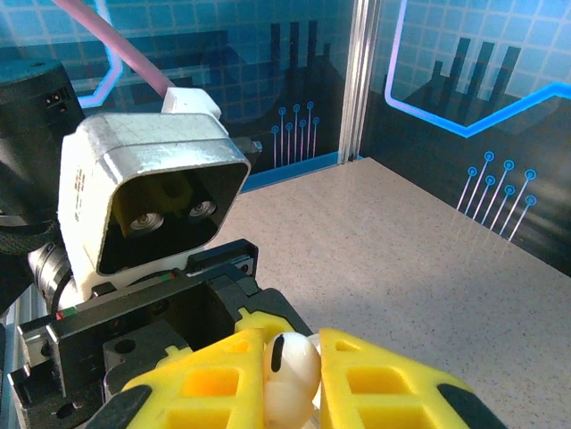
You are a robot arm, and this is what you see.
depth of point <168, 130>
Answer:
The distance between the lens and point <168, 130> is 9.2 centimetres.
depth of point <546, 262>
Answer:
The distance between the lens and point <546, 262> is 57.3 centimetres.
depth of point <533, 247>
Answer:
The distance between the lens and point <533, 247> is 58.6 centimetres.
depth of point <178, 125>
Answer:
The distance between the lens and point <178, 125> is 9.6 centimetres.
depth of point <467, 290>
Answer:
The distance between the lens and point <467, 290> is 52.2 centimetres.
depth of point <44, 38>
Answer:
The distance between the lens and point <44, 38> is 49.2 centimetres.
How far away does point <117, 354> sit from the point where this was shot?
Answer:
The camera's distance to point <117, 354> comes out to 10.3 centimetres.
